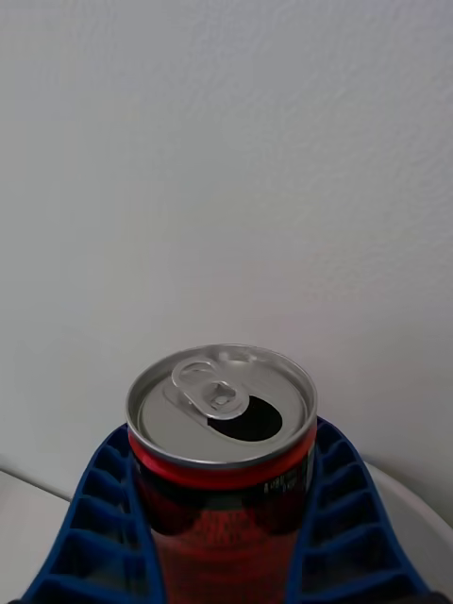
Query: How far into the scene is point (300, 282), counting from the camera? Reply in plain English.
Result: Its depth is about 18.5 centimeters.
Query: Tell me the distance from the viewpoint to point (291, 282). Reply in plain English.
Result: Roughly 18.8 centimeters from the viewpoint.
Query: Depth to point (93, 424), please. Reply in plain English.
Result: Point (93, 424) sits about 34.6 centimeters away.
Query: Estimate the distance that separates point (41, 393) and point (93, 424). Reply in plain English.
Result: Straight line: 6.2 centimeters.
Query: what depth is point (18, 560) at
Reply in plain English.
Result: I'd estimate 44.6 centimeters.
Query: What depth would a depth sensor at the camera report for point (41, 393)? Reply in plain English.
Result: I'd say 35.8 centimeters.
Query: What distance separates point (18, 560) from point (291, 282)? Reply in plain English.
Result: The distance is about 50.1 centimeters.
